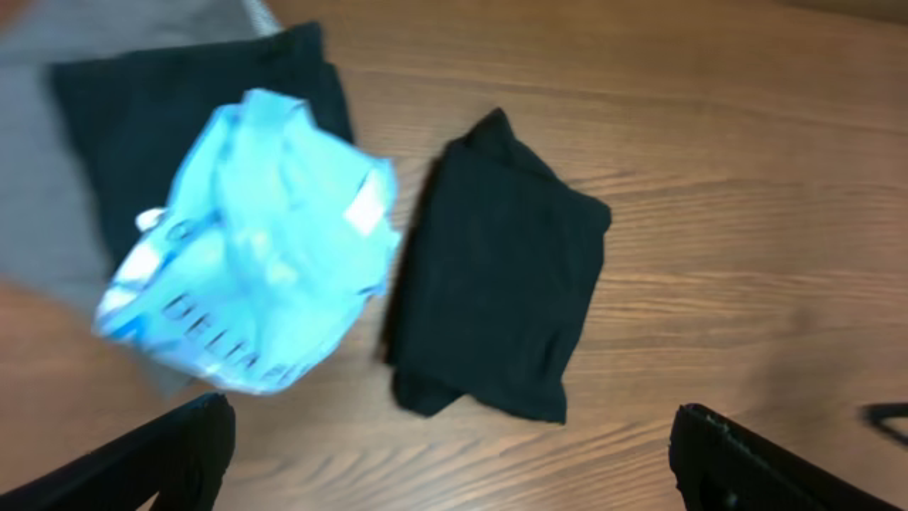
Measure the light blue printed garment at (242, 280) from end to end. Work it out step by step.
Physical size ≈ 18.6 cm
Endpoints: (180, 369), (340, 140)
Size in pixels = √((340 - 180)² + (369 - 140)²) = 279 px
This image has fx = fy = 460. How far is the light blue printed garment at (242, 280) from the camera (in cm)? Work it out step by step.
Depth = focal length · physical size / size in pixels = 460 · 18.6 / 279 = 30.7 cm
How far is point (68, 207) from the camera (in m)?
0.29
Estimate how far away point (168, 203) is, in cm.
30.0
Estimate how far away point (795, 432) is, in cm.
55.8
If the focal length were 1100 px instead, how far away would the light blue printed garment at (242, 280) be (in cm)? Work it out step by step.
Depth = focal length · physical size / size in pixels = 1100 · 18.6 / 279 = 73.3 cm
